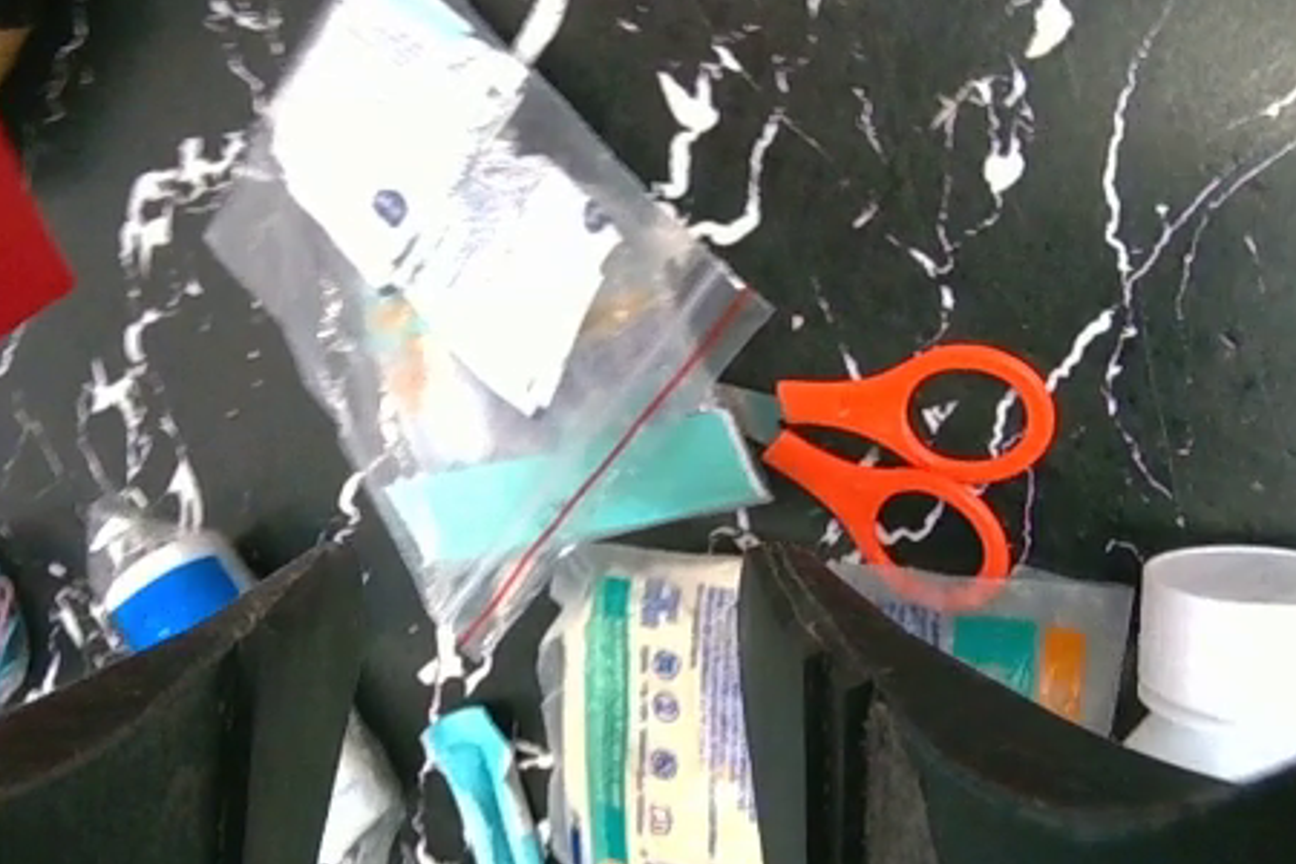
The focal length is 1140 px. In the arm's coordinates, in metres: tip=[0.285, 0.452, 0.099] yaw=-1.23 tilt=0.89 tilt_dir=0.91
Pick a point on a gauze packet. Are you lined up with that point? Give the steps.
Gauze packet: at (666, 756)
Where the gripper would land if lowered vertically: (750, 483)
Gap right in the image ≈ -0.013 m
Gap up in the image ≈ -0.053 m
Image right, in the arm's axes = (cos(yaw), sin(yaw)) = (cos(-1.23), sin(-1.23)) = (0.334, -0.942)
Image up, in the arm's axes = (-sin(yaw), cos(yaw)) = (0.942, 0.334)
Move = gap right · image right + gap up · image up = -0.013 · (0.334, -0.942) + (-0.053) · (0.942, 0.334) = (-0.054, -0.005) m
Target = tip + move = (0.285, 0.452) + (-0.054, -0.005) = (0.231, 0.447) m
Length of the move = √((-0.054)² + (-0.005)²) = 0.054 m
Lined up (within 0.02 m)? 0.054 ≥ 0.02, so no
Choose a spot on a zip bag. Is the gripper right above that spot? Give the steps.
Zip bag: at (479, 298)
Where the gripper would land if lowered vertically: (750, 483)
Gap right in the image ≈ -0.047 m
Gap up in the image ≈ 0.032 m
Image right, in the arm's axes = (cos(yaw), sin(yaw)) = (cos(-1.23), sin(-1.23)) = (0.334, -0.942)
Image up, in the arm's axes = (-sin(yaw), cos(yaw)) = (0.942, 0.334)
Move = gap right · image right + gap up · image up = -0.047 · (0.334, -0.942) + 0.032 · (0.942, 0.334) = (0.014, 0.055) m
Target = tip + move = (0.285, 0.452) + (0.014, 0.055) = (0.299, 0.507) m
Length of the move = √(0.014² + 0.055²) = 0.057 m
Lined up (within 0.02 m)? 0.057 ≥ 0.02, so no
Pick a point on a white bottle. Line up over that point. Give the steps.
White bottle: at (1257, 643)
Where the gripper would land if lowered vertically: (750, 483)
Gap right in the image ≈ 0.081 m
Gap up in the image ≈ -0.008 m
Image right, in the arm's axes = (cos(yaw), sin(yaw)) = (cos(-1.23), sin(-1.23)) = (0.334, -0.942)
Image up, in the arm's axes = (-sin(yaw), cos(yaw)) = (0.942, 0.334)
Move = gap right · image right + gap up · image up = 0.081 · (0.334, -0.942) + (-0.008) · (0.942, 0.334) = (0.020, -0.079) m
Target = tip + move = (0.285, 0.452) + (0.020, -0.079) = (0.305, 0.373) m
Length of the move = √(0.020² + (-0.079)²) = 0.081 m
Lined up before the move (within 0.02 m)? 0.081 ≥ 0.02, so no
